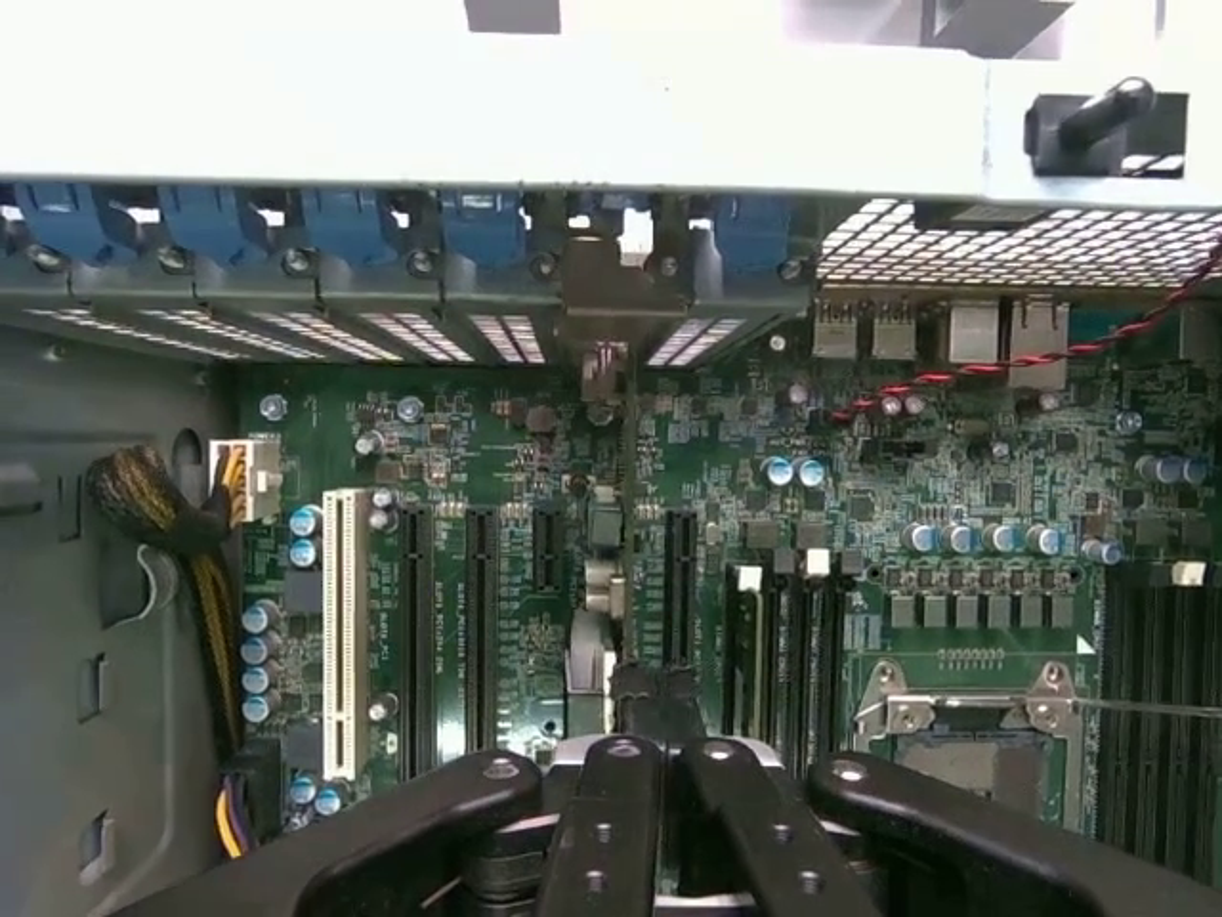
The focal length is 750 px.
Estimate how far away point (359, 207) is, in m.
0.108
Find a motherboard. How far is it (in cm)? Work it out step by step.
Position in the image: (881, 581)
Endpoints: (246, 573), (1115, 577)
Apparent size = √((1115 - 246)² + (577 - 573)²) = 869 px
True size ≈ 27.5 cm
Distance = focal length · true size / apparent size = 750 · 27.5 / 869 = 23.7 cm
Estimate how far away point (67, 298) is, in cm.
12.5
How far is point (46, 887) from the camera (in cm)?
15.9
